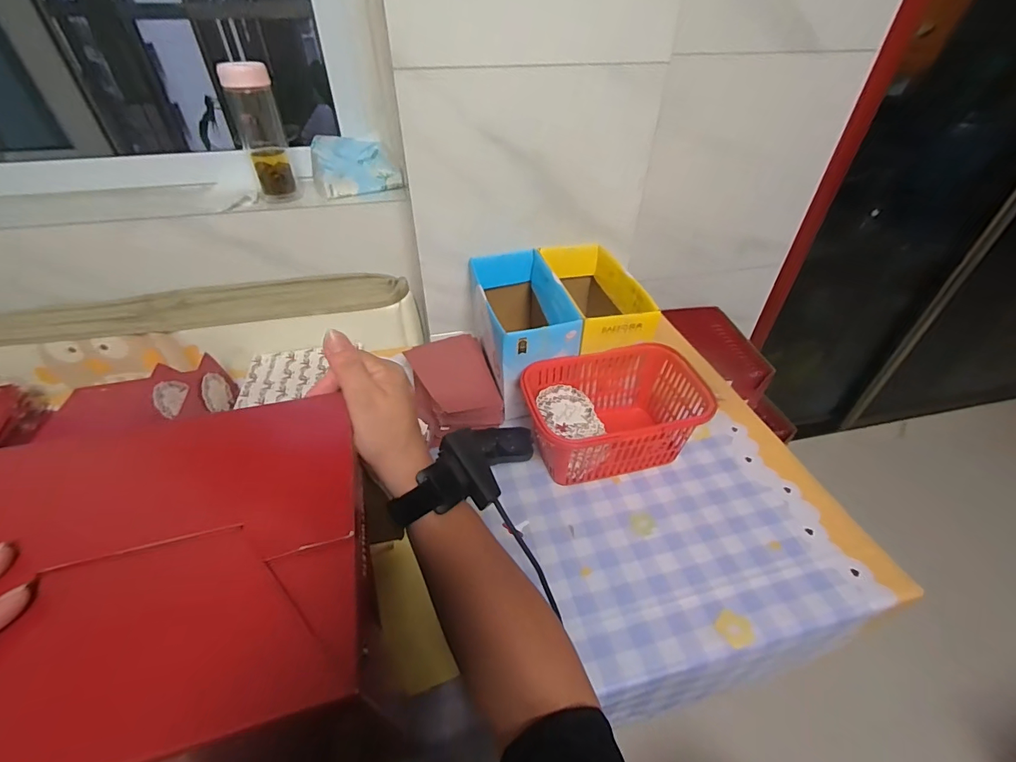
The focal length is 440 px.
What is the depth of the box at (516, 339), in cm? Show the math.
Edges: (470, 259), (525, 415)
True span ≈ 26.1 cm
Span in the image = sqrt((525 - 470)^2 + (415 - 259)^2) = 165 px
Distance from the camera = focal length * true span / span in the image = 440 * 26.1 / 165 = 69.6 cm
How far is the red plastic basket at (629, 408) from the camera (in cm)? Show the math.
Edges: (533, 429), (713, 393)
True span ≈ 24.7 cm
Span in the image = sqrt((713 - 533)^2 + (429 - 393)^2) = 184 px
Distance from the camera = focal length * true span / span in the image = 440 * 24.7 / 184 = 59.1 cm
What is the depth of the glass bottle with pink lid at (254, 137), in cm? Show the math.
Edges: (238, 61), (284, 199)
True span ≈ 22.6 cm
Span in the image = sqrt((284 - 238)^2 + (199 - 61)^2) = 145 px
Distance from the camera = focal length * true span / span in the image = 440 * 22.6 / 145 = 68.6 cm
